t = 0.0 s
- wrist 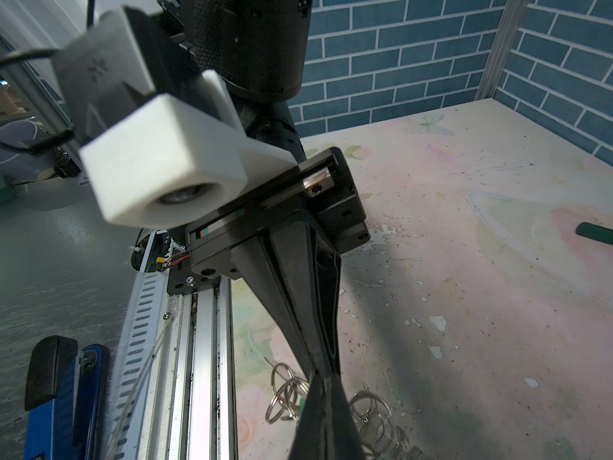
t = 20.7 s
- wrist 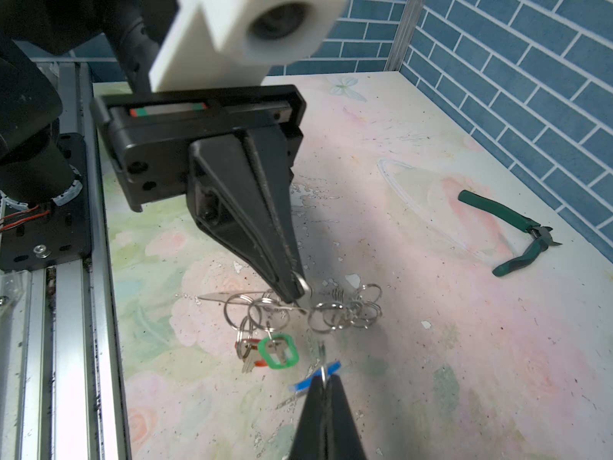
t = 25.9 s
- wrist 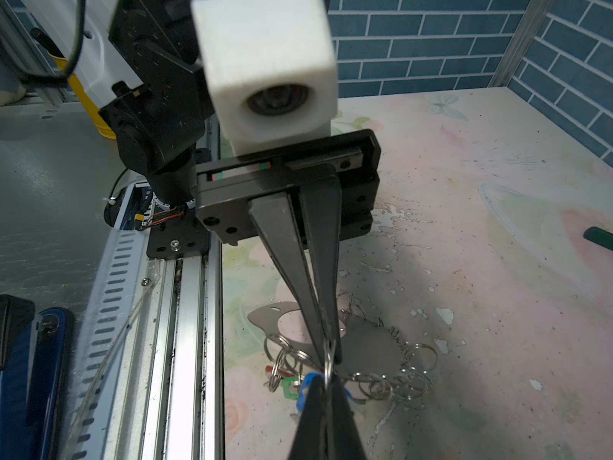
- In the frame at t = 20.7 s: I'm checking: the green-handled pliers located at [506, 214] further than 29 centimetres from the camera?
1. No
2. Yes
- 2
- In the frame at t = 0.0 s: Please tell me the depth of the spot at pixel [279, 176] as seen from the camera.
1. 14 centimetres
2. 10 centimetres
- 1
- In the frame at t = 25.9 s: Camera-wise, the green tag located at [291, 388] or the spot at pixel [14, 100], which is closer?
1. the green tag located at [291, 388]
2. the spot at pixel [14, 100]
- 1
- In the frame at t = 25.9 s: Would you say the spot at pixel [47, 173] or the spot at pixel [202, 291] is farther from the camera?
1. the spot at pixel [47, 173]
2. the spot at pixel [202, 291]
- 1
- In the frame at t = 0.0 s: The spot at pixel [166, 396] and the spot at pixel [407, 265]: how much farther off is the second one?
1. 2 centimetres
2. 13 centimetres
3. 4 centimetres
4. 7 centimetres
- 4
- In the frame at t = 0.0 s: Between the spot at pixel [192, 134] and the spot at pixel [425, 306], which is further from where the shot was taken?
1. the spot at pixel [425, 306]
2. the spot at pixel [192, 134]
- 1
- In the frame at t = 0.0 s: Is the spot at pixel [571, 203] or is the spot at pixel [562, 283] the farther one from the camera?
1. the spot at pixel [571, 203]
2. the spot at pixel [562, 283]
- 1
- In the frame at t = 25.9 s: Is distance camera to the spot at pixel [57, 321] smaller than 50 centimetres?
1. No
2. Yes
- 2
